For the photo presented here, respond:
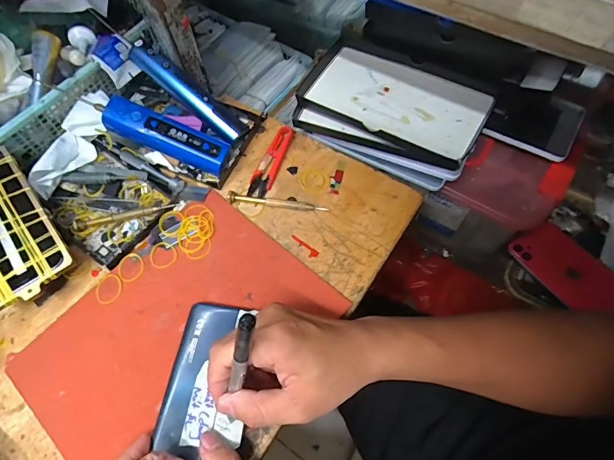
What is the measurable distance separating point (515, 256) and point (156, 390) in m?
0.43

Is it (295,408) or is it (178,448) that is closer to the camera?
(295,408)

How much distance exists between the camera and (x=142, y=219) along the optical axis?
417 millimetres

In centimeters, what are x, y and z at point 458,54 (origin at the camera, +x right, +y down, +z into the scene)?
(16.1, -18.6, 41.5)

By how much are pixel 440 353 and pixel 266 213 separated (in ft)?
0.71

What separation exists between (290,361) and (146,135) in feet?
0.92

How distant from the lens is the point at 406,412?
1.532 feet

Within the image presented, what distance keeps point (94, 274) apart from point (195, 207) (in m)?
0.12

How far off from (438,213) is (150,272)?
0.36m

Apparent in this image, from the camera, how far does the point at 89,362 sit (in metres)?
0.35

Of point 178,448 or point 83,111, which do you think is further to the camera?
point 83,111

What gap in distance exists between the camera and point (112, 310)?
377mm

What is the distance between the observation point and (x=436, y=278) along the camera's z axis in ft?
2.65

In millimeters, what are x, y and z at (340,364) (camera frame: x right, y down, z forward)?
(24, 97, 282)

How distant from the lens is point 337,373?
279 mm

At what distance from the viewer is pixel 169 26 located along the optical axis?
39.6cm

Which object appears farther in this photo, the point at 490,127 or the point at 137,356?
the point at 490,127

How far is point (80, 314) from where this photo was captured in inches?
14.89

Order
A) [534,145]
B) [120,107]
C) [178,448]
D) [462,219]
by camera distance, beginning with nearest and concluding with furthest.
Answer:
[178,448]
[120,107]
[534,145]
[462,219]

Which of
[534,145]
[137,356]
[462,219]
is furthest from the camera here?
[462,219]

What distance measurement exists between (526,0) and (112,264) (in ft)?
1.31

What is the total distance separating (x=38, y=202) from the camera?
382mm

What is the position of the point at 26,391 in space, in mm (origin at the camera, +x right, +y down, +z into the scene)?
(-250, 144, 348)
